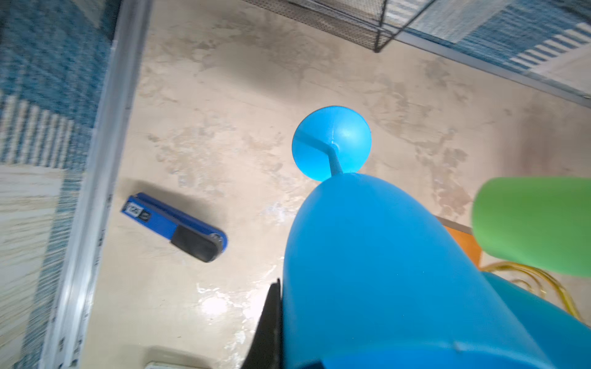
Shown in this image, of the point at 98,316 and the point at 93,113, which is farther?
the point at 93,113

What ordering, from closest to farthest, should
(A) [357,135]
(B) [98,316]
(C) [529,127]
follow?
(A) [357,135] → (B) [98,316] → (C) [529,127]

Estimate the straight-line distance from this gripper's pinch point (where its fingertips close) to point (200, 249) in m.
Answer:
0.215

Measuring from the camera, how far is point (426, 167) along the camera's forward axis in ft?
1.362

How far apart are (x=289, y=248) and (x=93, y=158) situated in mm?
411

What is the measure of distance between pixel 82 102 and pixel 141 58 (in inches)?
4.18

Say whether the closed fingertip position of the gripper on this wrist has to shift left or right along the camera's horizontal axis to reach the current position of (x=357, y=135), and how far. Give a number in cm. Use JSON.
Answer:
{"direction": "right", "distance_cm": 6.4}

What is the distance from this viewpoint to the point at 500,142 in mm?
456

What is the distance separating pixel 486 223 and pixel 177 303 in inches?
16.00

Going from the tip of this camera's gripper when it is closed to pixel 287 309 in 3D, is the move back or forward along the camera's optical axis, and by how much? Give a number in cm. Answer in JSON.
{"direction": "back", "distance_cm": 2.6}

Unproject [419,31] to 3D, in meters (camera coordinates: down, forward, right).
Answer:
(-0.291, 0.435, 0.281)

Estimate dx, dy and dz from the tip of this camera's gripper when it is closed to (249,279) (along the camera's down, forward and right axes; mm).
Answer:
(103, 245, -61)

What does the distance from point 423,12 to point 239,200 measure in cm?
47.7

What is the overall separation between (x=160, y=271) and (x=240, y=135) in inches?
9.17

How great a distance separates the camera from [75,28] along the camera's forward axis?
28.1cm

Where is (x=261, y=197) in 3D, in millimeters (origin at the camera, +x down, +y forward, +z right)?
(29, 349, -41)

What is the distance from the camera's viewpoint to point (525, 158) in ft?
1.539

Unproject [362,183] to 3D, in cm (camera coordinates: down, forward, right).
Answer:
(0.2, 10.0, 3.7)

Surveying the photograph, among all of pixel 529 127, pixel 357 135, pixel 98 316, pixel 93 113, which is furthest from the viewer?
pixel 529 127

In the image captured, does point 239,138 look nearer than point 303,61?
Yes

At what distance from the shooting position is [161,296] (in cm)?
31.5

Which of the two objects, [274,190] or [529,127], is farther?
[529,127]

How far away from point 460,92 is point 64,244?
782 mm

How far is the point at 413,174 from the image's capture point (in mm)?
408

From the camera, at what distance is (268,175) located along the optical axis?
1.156 ft

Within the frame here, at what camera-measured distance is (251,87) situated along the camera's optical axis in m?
0.352

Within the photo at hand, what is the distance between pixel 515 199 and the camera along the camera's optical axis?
7.35 inches
